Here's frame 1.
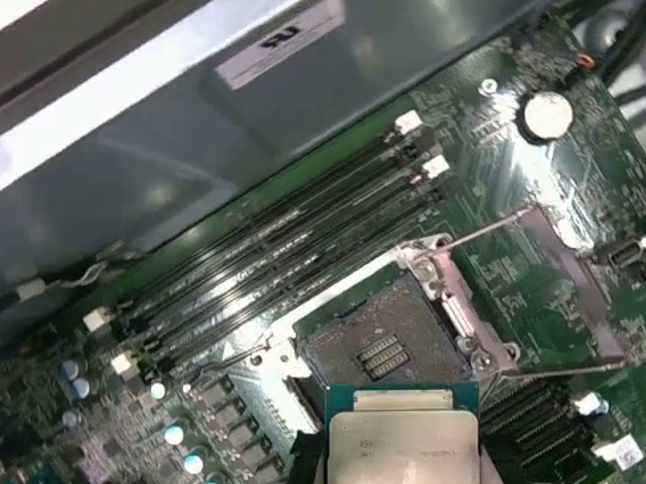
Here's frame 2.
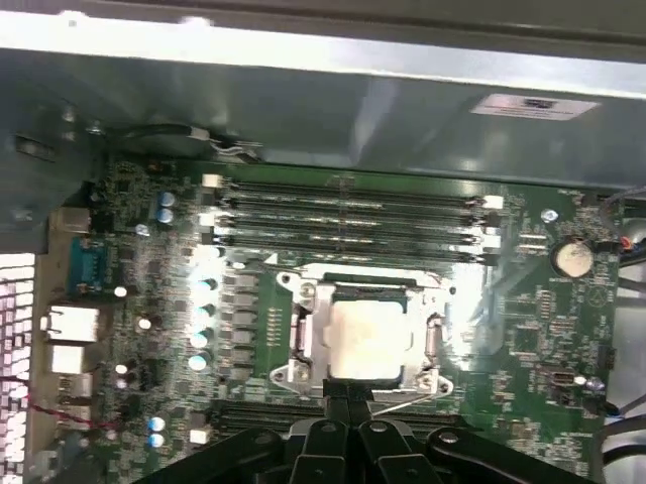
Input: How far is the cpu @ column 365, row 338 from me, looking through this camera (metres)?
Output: 0.22 metres.
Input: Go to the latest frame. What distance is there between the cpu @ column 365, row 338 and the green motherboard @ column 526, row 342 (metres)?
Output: 0.10 metres.
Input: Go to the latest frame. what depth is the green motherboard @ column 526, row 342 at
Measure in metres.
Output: 0.23 metres.
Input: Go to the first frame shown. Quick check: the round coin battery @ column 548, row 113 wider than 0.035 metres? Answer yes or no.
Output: No.
